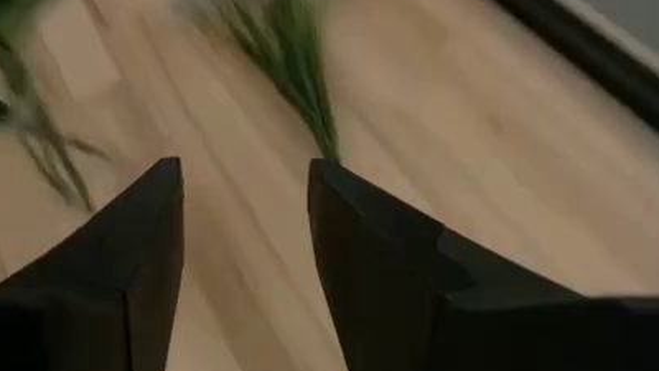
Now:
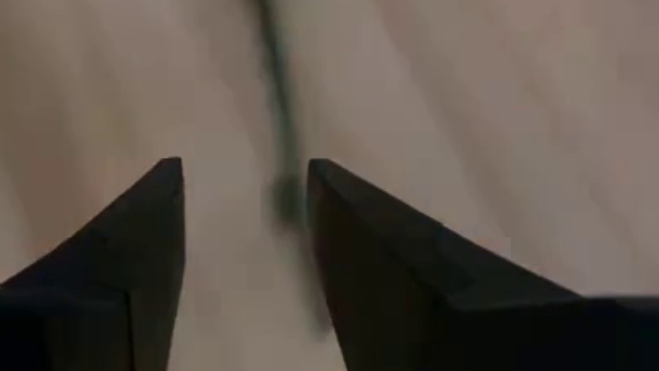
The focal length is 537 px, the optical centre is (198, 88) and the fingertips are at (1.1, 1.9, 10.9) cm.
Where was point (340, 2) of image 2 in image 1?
[377, 162]
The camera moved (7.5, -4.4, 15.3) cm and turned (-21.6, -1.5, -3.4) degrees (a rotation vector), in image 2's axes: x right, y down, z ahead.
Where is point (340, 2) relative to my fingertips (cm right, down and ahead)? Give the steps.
In image 1: (377, 162)
Lens distortion: small
Corrected for the turn = (377, 162) rotated by (21.6, 1.5, 3.4) degrees = (397, -32)
Disparity in x = 397 - 340 = 57 px
Pixels from centre = 397 - 198 = 199 px
Depth = (focal length * move right - pixels from centre * move ahead) / disparity = (537 * 7.5 - 199 * 15.3) / 57 = (4027.5 - 3044.7) / 57 = 982.8 / 57 = 17.2 cm
Right of the camera = (x - centre x) * depth / focal length = (340 - 198) * 17.2 / 537 = 4.5 cm
Down from the camera = (y - centre y) * depth / focal length = (2 - 88) * 17.2 / 537 = -2.8 cm
From the fingertips = (right, down, depth) - fingertips = (4.5, -2.8, 17.2) - (1.1, 1.9, 10.9) = (3.4, -4.7, 6.3) cm
Would closing now pinch that exact spot? no
